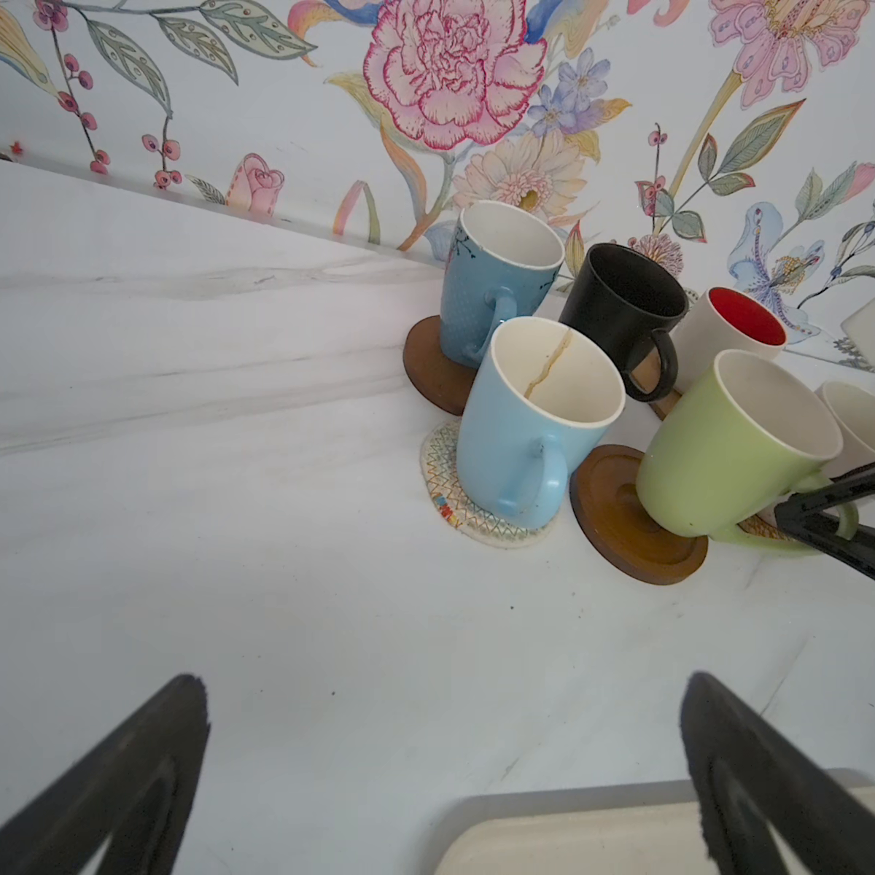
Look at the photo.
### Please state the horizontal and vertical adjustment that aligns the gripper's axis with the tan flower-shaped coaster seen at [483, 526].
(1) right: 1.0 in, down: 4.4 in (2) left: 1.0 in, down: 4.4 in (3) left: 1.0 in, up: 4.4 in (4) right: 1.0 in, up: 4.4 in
1

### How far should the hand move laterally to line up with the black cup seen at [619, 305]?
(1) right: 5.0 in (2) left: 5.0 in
1

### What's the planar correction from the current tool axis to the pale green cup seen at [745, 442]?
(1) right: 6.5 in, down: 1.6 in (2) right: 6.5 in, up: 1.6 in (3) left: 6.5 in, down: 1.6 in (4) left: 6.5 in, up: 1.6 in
1

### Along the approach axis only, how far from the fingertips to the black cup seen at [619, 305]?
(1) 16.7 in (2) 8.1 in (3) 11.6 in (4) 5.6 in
3

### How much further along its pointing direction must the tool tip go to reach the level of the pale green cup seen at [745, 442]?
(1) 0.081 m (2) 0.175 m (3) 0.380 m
2

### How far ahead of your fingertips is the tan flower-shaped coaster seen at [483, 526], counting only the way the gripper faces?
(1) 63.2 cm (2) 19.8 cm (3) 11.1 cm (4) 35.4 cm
2

